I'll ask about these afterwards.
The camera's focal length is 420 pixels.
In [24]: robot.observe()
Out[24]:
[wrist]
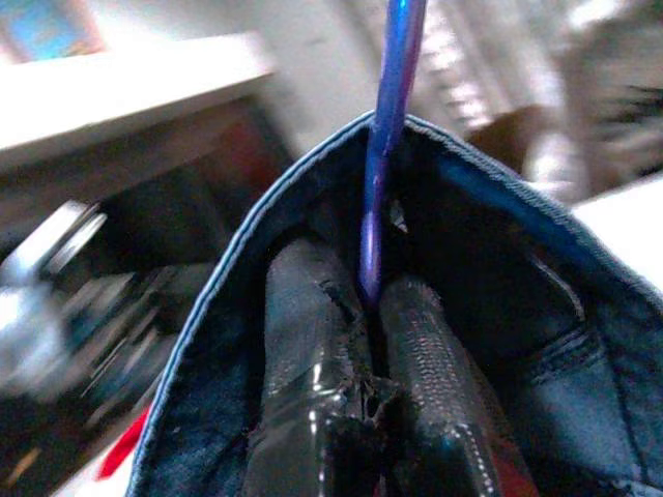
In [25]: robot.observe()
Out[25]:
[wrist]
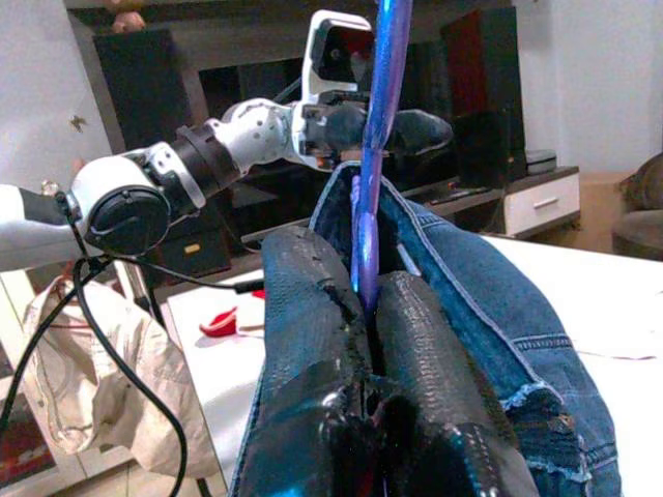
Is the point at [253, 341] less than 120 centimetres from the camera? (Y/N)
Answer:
Y
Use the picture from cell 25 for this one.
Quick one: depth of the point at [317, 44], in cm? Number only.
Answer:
29.5
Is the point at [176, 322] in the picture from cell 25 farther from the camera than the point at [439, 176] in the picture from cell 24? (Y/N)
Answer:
Y
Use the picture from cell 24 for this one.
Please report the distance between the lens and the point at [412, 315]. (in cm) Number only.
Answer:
6.7
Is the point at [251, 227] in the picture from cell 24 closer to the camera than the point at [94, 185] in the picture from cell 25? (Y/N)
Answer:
Y
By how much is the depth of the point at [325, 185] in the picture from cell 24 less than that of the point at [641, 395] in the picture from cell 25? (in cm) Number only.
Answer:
31.2
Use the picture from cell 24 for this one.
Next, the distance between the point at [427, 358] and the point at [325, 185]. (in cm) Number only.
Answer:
4.4
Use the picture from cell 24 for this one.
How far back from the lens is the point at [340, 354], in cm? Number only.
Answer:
5.8
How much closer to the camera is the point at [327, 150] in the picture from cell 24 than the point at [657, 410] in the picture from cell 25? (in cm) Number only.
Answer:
29.0
